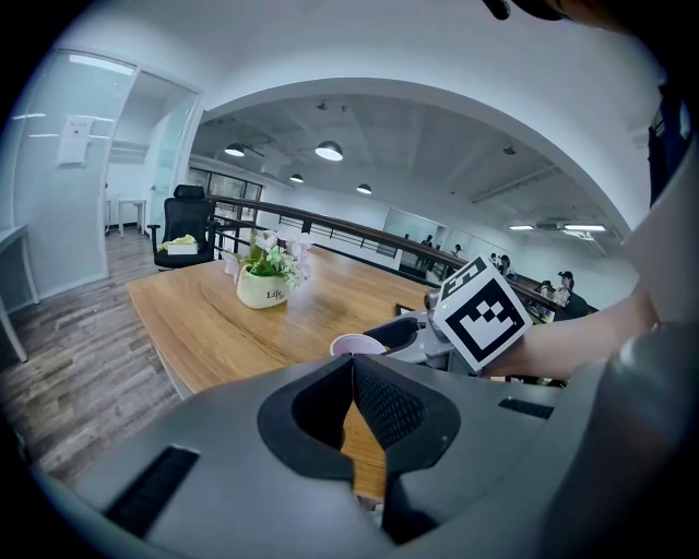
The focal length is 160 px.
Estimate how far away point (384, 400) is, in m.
0.074
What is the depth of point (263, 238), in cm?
33.0
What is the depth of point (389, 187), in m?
5.171
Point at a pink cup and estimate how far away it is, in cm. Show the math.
Position in the image: (357, 345)
Edge pixels: (329, 346), (380, 343)
Apparent span = √((380 − 329)² + (346 − 343)²) = 51 px
Physical span ≈ 7.5 cm
Distance from the camera = focal length × physical span ÷ apparent span = 160 × 7.5 ÷ 51 = 23.5 cm
